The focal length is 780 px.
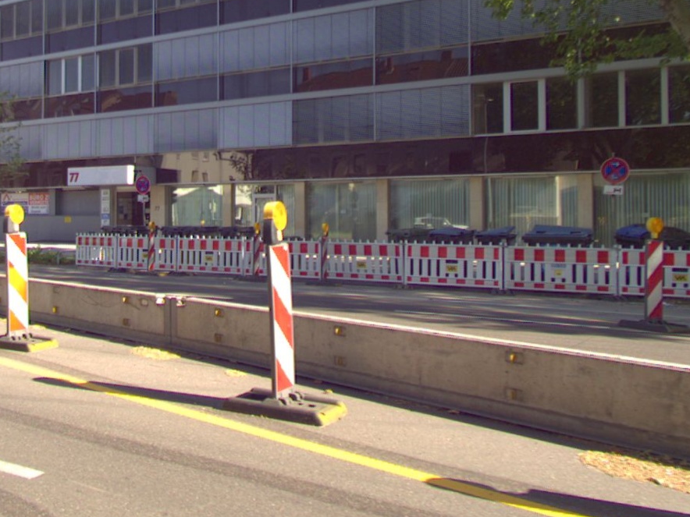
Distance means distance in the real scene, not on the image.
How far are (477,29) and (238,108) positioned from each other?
10147 mm

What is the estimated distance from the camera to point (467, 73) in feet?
95.1

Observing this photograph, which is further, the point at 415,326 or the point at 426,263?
the point at 426,263

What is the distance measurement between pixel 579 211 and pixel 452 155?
4.61 m

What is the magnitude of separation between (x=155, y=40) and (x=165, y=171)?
232 inches

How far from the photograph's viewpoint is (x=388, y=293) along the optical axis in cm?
1754

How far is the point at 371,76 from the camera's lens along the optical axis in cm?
3062

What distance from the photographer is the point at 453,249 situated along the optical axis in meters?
18.2

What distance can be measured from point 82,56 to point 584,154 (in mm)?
23140

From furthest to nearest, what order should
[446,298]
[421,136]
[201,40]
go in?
[201,40] > [421,136] > [446,298]

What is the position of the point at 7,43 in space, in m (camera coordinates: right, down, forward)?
(-17.89, -11.15, 38.52)

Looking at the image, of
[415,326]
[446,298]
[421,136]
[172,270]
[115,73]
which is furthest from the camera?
[115,73]

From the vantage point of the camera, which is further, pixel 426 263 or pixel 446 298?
pixel 426 263

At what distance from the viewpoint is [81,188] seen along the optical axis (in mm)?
34192

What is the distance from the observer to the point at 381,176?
30.7 m

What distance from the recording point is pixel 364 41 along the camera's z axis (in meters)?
30.4

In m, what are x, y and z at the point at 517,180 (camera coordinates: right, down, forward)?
(6.06, -2.80, 29.66)

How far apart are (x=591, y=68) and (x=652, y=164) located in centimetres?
597

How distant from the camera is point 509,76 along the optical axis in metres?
28.3

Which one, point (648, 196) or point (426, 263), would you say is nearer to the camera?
point (426, 263)

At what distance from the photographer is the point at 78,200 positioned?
3808cm

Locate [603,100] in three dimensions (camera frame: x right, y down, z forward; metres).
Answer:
(10.12, -6.20, 33.24)

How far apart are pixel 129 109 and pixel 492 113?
16252mm
